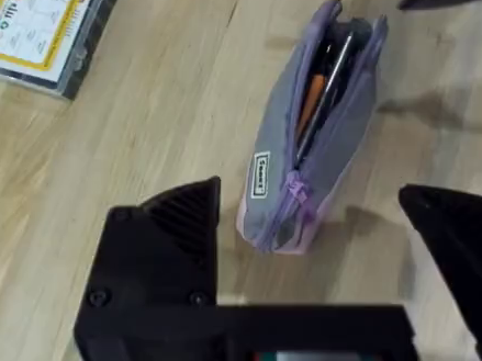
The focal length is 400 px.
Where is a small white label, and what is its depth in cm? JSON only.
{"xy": [259, 179], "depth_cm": 34.0}
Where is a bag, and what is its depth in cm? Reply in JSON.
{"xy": [307, 140], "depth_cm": 31.5}
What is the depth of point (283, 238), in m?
0.332
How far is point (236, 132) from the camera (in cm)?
41.0
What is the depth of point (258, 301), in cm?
37.2
